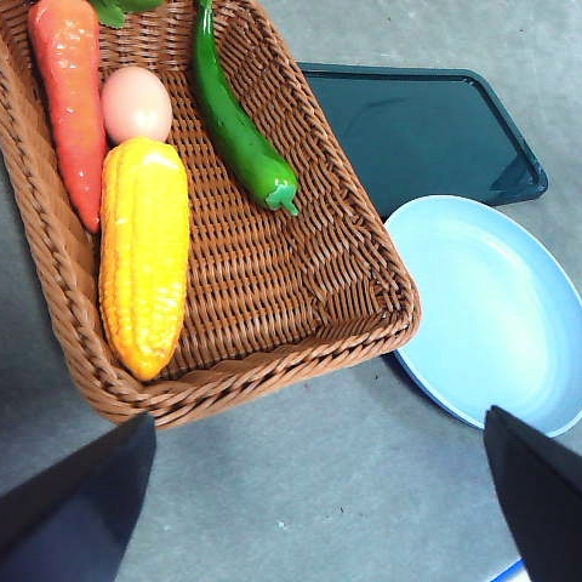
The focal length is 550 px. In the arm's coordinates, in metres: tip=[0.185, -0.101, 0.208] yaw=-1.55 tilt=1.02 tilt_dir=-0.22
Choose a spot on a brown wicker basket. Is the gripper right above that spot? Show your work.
Brown wicker basket: pixel (325, 329)
Where the gripper would land: (180, 565)
Error right in the picture: about 0.068 m
Error up in the picture: about 0.138 m
Picture right, in the arm's axes = (cos(yaw), sin(yaw)) = (cos(-1.55), sin(-1.55)) = (0.021, -1.000)
Picture up, in the arm's axes = (-sin(yaw), cos(yaw)) = (1.000, 0.021)
Move = error right * picture right + error up * picture up = 0.068 * (0.021, -1.000) + 0.138 * (1.000, 0.021) = (0.139, -0.065) m
Target = tip + move = (0.185, -0.101) + (0.139, -0.065) = (0.324, -0.166) m
Distance to move = sqrt(0.139^2 + (-0.065)^2) = 0.153 m
Lined up (within 0.02 m)? 0.153 >= 0.02, so no
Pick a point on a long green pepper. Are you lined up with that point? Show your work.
Long green pepper: pixel (237, 126)
Where the gripper would land: (180, 565)
Error right in the picture: about -0.011 m, after correcting for the viewing angle (in raw pixels, the point is right of the landing spot)
Error up in the picture: about 0.260 m
Picture right, in the arm's axes = (cos(yaw), sin(yaw)) = (cos(-1.55), sin(-1.55)) = (0.021, -1.000)
Picture up, in the arm's axes = (-sin(yaw), cos(yaw)) = (1.000, 0.021)
Move = error right * picture right + error up * picture up = -0.011 * (0.021, -1.000) + 0.260 * (1.000, 0.021) = (0.260, 0.016) m
Target = tip + move = (0.185, -0.101) + (0.260, 0.016) = (0.445, -0.085) m
Distance to move = sqrt(0.260^2 + 0.016^2) = 0.260 m
Lined up (within 0.02 m)? 0.260 >= 0.02, so no
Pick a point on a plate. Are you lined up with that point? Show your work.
Plate: pixel (494, 315)
Where the gripper would land: (180, 565)
Error right in the picture: about 0.220 m
Error up in the picture: about 0.193 m
Picture right, in the arm's axes = (cos(yaw), sin(yaw)) = (cos(-1.55), sin(-1.55)) = (0.021, -1.000)
Picture up, in the arm's axes = (-sin(yaw), cos(yaw)) = (1.000, 0.021)
Move = error right * picture right + error up * picture up = 0.220 * (0.021, -1.000) + 0.193 * (1.000, 0.021) = (0.198, -0.216) m
Target = tip + move = (0.185, -0.101) + (0.198, -0.216) = (0.383, -0.317) m
Distance to move = sqrt(0.198^2 + (-0.216)^2) = 0.293 m
Lined up (within 0.02 m)? 0.293 >= 0.02, so no
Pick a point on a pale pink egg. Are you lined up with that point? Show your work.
Pale pink egg: pixel (136, 104)
Where the gripper would land: (180, 565)
Error right in the picture: about -0.073 m
Error up in the picture: about 0.238 m
Picture right, in the arm's axes = (cos(yaw), sin(yaw)) = (cos(-1.55), sin(-1.55)) = (0.021, -1.000)
Picture up, in the arm's axes = (-sin(yaw), cos(yaw)) = (1.000, 0.021)
Move = error right * picture right + error up * picture up = -0.073 * (0.021, -1.000) + 0.238 * (1.000, 0.021) = (0.236, 0.078) m
Target = tip + move = (0.185, -0.101) + (0.236, 0.078) = (0.421, -0.023) m
Distance to move = sqrt(0.236^2 + 0.078^2) = 0.249 m
Lined up (within 0.02 m)? 0.249 >= 0.02, so no
